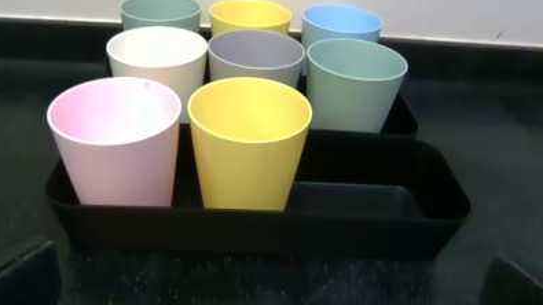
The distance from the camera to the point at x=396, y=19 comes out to 54.3 centimeters.
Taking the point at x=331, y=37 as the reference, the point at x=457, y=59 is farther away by 12.7 centimeters.
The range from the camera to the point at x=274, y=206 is 29.3 centimeters.
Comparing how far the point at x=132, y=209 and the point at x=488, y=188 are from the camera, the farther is the point at x=488, y=188.
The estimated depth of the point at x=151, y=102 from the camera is 28.7 centimeters.
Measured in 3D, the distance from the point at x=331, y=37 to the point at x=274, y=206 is 19.9 centimeters.
